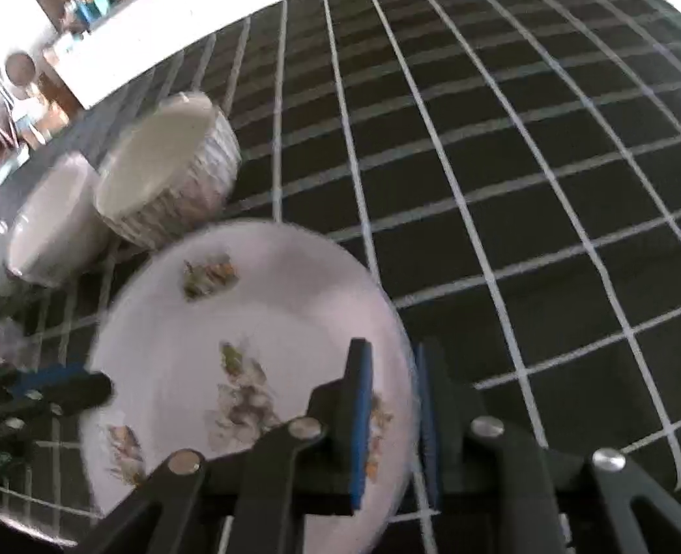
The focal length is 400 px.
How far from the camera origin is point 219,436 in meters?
0.188

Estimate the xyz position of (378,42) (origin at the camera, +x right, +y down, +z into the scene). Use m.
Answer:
(0.029, -0.208, 0.310)

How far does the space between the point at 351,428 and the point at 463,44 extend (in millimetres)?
309

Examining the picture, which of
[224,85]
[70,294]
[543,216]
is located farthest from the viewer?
[224,85]

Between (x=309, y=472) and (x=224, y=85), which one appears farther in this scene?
(x=224, y=85)

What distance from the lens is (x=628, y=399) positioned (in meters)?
0.134

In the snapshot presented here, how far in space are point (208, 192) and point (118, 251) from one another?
13.1cm

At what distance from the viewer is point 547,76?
0.758ft

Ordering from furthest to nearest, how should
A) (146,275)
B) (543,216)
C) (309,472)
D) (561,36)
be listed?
(561,36) > (146,275) > (543,216) > (309,472)

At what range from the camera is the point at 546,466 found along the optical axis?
0.064 meters

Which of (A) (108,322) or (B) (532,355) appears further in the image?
(A) (108,322)

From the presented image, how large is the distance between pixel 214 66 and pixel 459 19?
276mm

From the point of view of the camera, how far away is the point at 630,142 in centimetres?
18.6

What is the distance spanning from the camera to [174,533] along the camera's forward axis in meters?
0.053

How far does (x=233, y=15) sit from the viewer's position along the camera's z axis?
137.2 cm

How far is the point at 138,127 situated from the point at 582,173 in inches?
12.17

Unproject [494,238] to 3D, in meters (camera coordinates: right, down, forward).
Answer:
(0.078, -0.019, 0.192)

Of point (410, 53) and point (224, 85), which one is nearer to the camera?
point (410, 53)

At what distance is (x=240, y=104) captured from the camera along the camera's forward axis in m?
0.333

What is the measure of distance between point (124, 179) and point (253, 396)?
0.185m

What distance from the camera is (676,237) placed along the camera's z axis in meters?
0.153

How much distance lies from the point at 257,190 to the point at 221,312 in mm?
94

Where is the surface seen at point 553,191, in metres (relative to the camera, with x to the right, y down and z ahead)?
(0.115, -0.046, 0.191)
